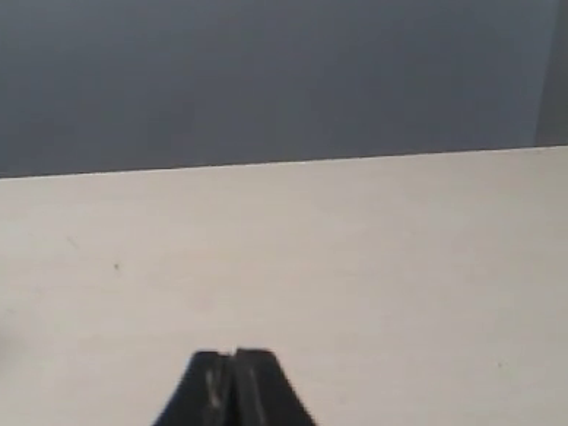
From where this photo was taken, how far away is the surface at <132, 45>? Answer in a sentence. The surface at <132, 45> has a depth from the camera of 85.5 cm.
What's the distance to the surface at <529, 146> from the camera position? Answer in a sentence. The camera is separated from the surface at <529, 146> by 102.7 cm.
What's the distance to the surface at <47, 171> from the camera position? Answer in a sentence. The distance from the camera to the surface at <47, 171> is 90.9 cm.
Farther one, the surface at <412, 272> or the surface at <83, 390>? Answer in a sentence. Of the surface at <412, 272> and the surface at <83, 390>, the more distant from the viewpoint is the surface at <412, 272>.
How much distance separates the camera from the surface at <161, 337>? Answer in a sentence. The range from the camera to the surface at <161, 337> is 45.5 cm.
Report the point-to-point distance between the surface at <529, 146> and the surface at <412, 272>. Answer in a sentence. The estimated distance from the surface at <412, 272> to the surface at <529, 146> is 57.9 cm.
